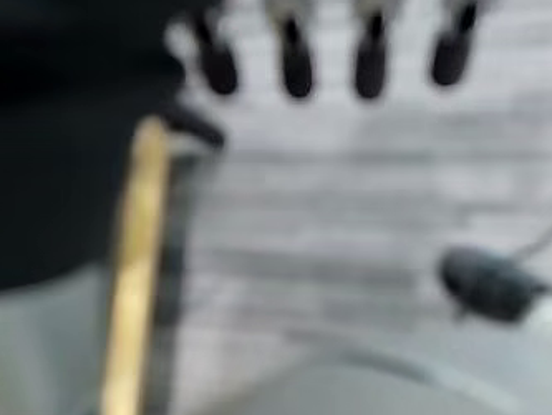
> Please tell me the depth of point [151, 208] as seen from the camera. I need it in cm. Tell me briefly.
Point [151, 208] lies at roughly 63.1 cm from the camera.
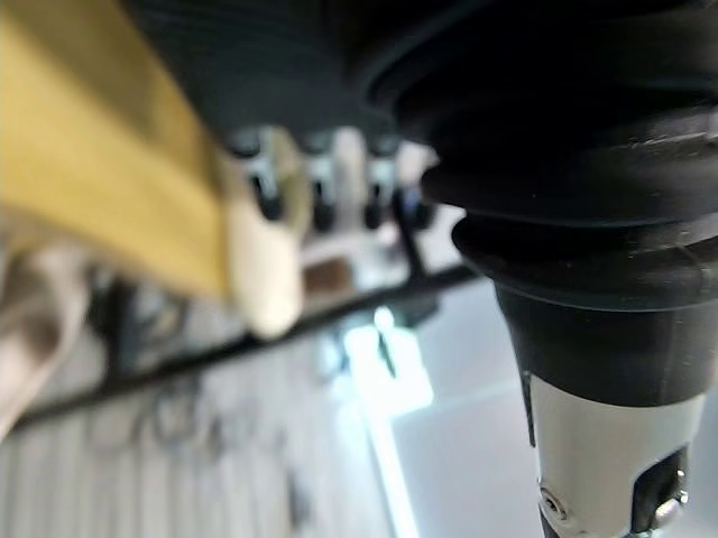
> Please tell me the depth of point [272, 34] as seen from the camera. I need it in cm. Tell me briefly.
Point [272, 34] lies at roughly 7.5 cm from the camera.
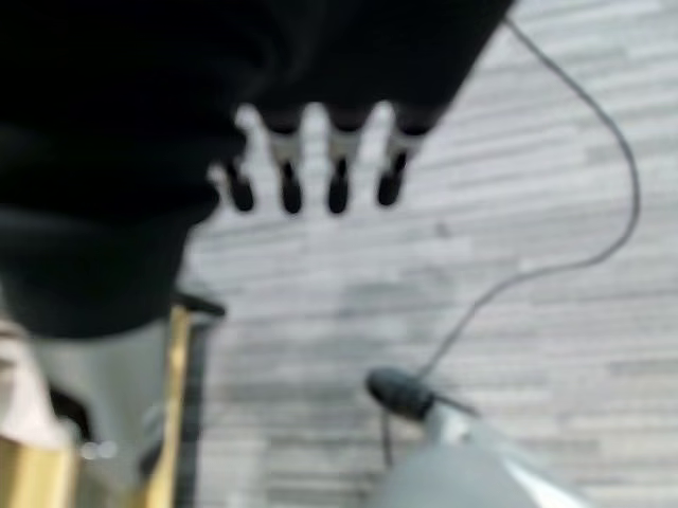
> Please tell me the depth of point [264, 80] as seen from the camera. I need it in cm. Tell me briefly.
Point [264, 80] lies at roughly 9.8 cm from the camera.
